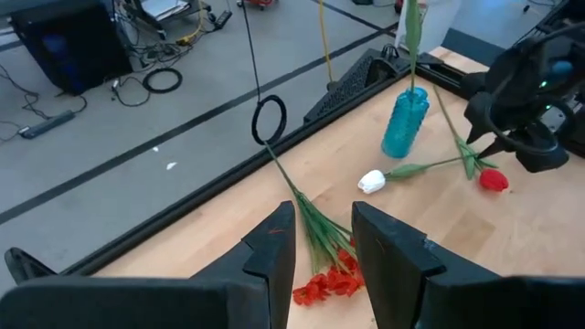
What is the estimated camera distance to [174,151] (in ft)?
5.88

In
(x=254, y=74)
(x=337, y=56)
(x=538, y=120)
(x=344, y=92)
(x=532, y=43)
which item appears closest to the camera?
(x=532, y=43)

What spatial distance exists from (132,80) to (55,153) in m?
0.78

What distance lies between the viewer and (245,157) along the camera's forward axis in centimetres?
177.7

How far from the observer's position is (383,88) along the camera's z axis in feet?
2.34

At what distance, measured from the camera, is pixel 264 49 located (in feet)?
8.59

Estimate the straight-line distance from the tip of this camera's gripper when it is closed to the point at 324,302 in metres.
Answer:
0.34

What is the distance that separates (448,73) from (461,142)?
243 mm

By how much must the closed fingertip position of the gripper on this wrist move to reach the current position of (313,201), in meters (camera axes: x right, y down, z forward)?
(0.022, 0.039, 0.397)

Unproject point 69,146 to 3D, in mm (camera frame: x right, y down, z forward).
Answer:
(-1383, -127, 1794)

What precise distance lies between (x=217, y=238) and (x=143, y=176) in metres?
1.41

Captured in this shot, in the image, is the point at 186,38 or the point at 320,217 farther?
the point at 186,38

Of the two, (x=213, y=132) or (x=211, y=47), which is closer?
(x=213, y=132)

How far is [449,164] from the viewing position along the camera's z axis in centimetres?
57.0

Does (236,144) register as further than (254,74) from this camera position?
No

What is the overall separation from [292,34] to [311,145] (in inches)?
100.29

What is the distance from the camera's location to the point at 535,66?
32.8cm

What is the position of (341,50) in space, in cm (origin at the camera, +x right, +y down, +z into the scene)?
(41.9, -105.3, 266.5)

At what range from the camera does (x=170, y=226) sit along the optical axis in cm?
46.9

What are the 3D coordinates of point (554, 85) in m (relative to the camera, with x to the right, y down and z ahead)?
(0.303, -0.096, 0.342)

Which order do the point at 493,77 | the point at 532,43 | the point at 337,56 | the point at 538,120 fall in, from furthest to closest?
the point at 337,56, the point at 538,120, the point at 493,77, the point at 532,43

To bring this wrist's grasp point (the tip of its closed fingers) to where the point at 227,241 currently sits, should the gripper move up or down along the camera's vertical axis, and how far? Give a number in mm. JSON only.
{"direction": "down", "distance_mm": 95}

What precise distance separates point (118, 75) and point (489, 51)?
119.91 inches

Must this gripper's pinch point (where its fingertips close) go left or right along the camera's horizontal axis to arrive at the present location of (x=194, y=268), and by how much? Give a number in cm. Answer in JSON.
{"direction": "left", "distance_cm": 15.6}

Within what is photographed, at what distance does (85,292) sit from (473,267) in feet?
0.22

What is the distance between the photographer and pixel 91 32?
1.97 metres

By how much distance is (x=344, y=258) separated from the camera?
15.84 inches
